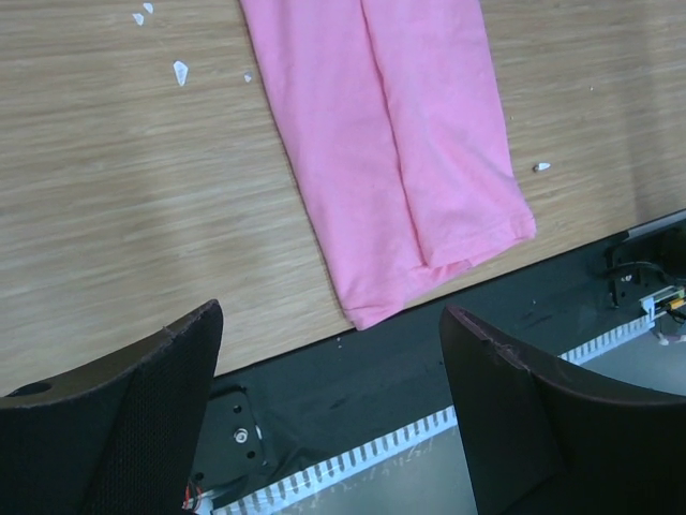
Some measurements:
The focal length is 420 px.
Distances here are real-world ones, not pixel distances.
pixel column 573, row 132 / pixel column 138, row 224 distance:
424 mm
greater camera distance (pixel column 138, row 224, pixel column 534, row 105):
pixel column 534, row 105
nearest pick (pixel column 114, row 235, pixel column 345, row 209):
pixel column 114, row 235
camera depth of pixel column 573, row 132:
436 mm
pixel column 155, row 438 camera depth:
91 mm
